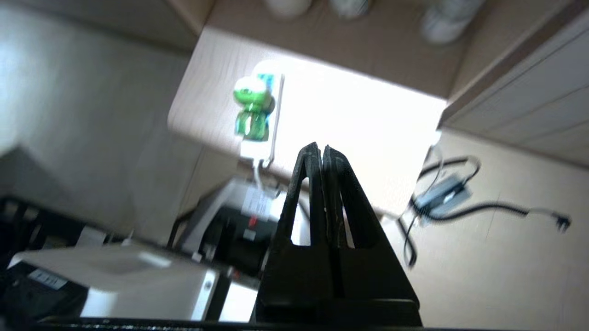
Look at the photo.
distance from camera to the surface at (43, 91) (centimeters)? Number only.
=> 161
distance from camera to the surface at (180, 279) (centimeters)? Number only.
=> 45
distance from camera to the surface at (39, 118) (centimeters)? Number only.
=> 160
distance from camera to the surface at (76, 117) (centimeters)? Number only.
=> 153
distance from camera to the surface at (135, 46) (centimeters)? Number only.
=> 132
distance from camera to the surface at (37, 182) (centimeters)? Number only.
=> 153
Checking: how far is the surface at (202, 287) from the surface at (135, 46) (centimeters)? Number only.
=> 123
